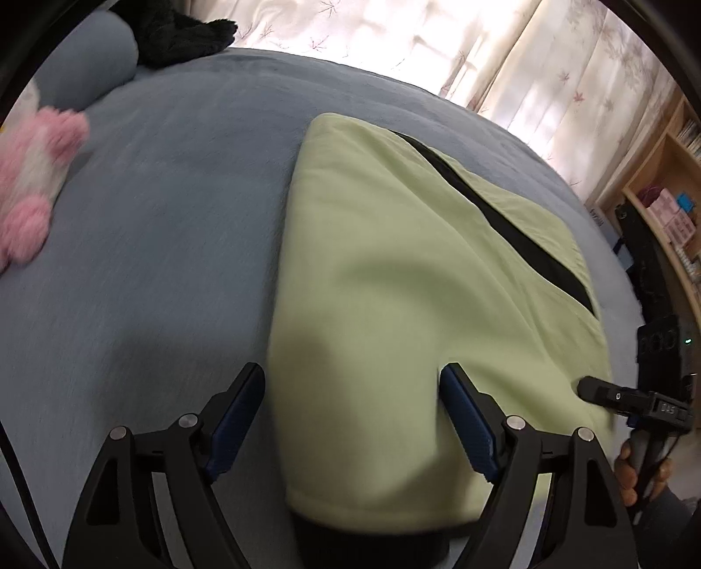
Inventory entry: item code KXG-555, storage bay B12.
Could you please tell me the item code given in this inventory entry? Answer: KXG-555
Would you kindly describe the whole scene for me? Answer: A pale green piece of fabric with a black stripe is spread on a blue-grey covered surface that looks like a bed. A pink and white fluffy item is at the left, and light curtains and wooden shelves are in the background. Dark gripper fingers reach in from the bottom, and a hand holds another dark device at the right.
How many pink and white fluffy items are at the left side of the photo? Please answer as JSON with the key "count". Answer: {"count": 1}
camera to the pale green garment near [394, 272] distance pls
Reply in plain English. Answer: The camera sees the pale green garment near [394, 272] at a depth of 4.9 in.
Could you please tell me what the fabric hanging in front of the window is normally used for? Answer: Curtains are normally used to block or soften light and give privacy.
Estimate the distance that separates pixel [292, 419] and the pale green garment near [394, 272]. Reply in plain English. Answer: A string stretched from pixel [292, 419] to the pale green garment near [394, 272] would measure 3.1 in.
